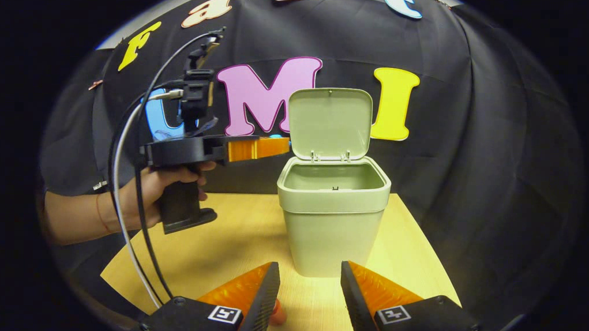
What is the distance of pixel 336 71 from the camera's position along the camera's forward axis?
0.495 meters

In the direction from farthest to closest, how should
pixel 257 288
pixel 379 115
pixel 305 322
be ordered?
1. pixel 379 115
2. pixel 305 322
3. pixel 257 288

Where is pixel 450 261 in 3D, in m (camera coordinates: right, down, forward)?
(0.640, 0.427, 0.451)

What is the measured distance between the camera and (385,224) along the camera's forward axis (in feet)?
1.802

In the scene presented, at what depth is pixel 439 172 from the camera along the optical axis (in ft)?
1.950

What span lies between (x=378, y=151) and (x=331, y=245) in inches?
17.54

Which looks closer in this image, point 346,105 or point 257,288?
point 257,288

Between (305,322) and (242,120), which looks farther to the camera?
(242,120)

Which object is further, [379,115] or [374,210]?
[379,115]

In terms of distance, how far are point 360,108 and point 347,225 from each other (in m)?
0.280

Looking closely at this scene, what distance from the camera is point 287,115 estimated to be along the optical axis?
58.5 cm

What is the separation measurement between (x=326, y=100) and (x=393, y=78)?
29.5 centimetres

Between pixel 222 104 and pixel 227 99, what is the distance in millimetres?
24

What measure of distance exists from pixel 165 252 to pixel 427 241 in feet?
2.859

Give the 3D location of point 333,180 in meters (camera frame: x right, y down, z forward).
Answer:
(0.105, 0.044, 0.490)

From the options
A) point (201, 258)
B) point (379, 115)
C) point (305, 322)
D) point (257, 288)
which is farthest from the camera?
point (379, 115)

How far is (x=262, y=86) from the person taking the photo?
54.1 cm

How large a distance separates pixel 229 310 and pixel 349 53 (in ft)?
2.144

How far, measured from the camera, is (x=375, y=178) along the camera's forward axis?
35.4 centimetres

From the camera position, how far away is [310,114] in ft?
1.334

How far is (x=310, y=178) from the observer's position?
0.494 m

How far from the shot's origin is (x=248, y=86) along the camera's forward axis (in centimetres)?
54.3

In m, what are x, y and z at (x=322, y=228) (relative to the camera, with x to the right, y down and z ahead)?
(0.049, 0.124, 0.303)
